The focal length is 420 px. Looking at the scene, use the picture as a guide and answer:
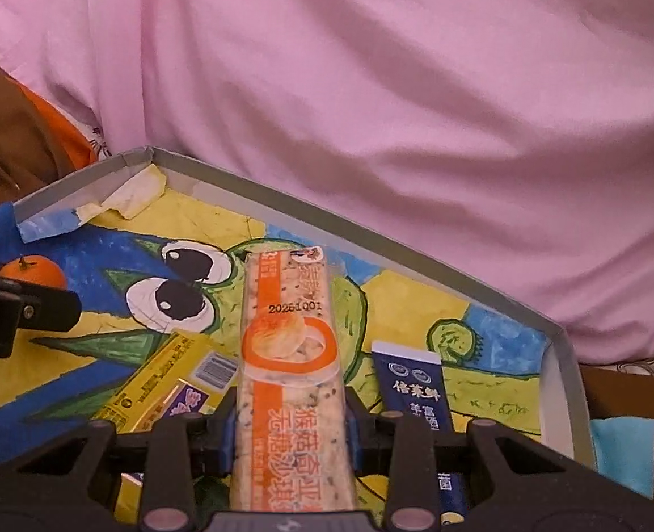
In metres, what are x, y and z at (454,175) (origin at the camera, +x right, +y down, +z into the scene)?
(0.088, -0.063, 0.277)

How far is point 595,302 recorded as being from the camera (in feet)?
0.883

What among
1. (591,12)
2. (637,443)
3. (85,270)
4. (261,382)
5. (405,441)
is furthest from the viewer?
(591,12)

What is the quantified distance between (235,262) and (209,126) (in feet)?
0.369

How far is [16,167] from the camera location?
0.699ft

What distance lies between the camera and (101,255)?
239mm

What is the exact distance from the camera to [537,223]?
0.914ft

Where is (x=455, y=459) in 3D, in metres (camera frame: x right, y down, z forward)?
(0.030, 0.043, 0.085)

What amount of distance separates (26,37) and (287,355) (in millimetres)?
412

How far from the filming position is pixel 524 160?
266mm

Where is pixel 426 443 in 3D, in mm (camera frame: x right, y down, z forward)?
(21, 37, 81)

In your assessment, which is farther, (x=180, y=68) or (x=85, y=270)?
(x=180, y=68)

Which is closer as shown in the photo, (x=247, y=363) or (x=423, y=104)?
(x=247, y=363)

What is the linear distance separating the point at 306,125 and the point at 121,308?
6.71 inches

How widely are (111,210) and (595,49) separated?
0.398 m

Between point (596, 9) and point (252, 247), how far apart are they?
1.146 ft

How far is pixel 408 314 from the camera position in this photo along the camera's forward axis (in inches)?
10.55

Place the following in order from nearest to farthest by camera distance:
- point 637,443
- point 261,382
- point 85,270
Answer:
point 261,382, point 637,443, point 85,270

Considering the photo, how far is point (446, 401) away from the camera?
0.209m

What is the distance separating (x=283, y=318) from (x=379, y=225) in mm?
177

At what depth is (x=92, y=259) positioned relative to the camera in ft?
0.764

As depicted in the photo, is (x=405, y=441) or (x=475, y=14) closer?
(x=405, y=441)

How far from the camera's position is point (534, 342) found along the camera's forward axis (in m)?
0.267
